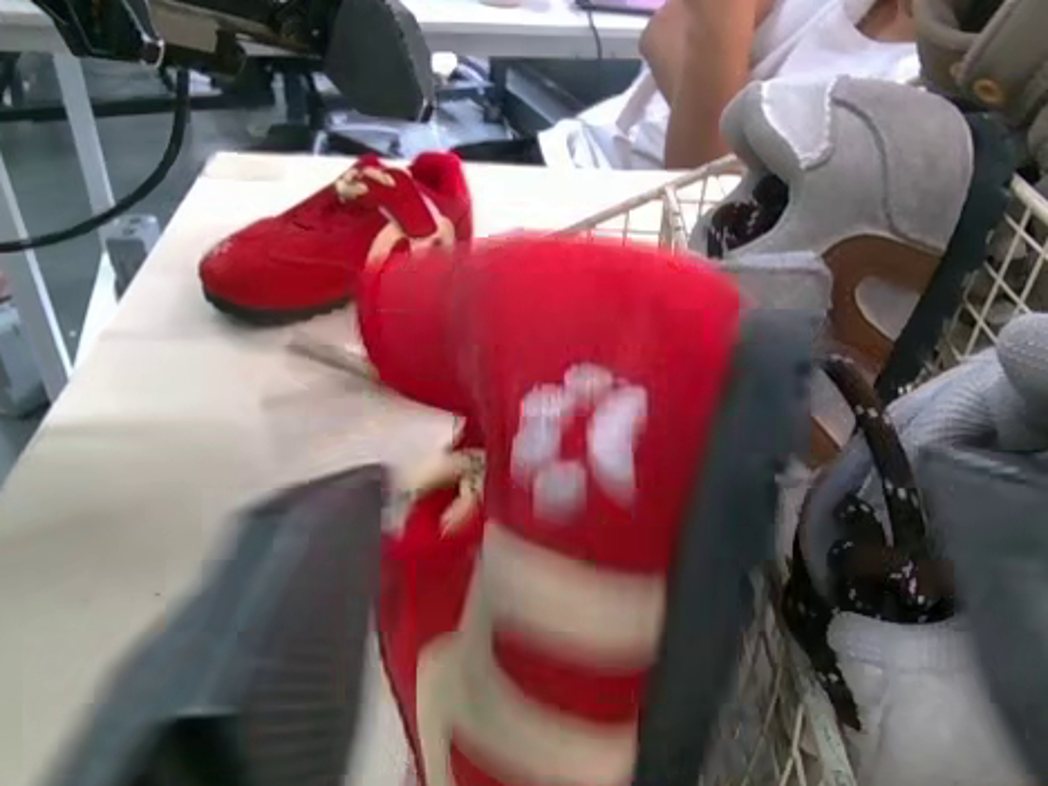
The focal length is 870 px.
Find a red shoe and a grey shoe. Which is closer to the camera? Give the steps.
Red shoe: at (289, 267), depth: about 46.7 cm
Grey shoe: at (867, 245), depth: about 20.5 cm
Comparison: 20.5 < 46.7
Closer to the camera: grey shoe
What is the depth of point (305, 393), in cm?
43.1
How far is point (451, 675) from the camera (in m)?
0.133
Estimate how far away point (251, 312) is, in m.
0.473
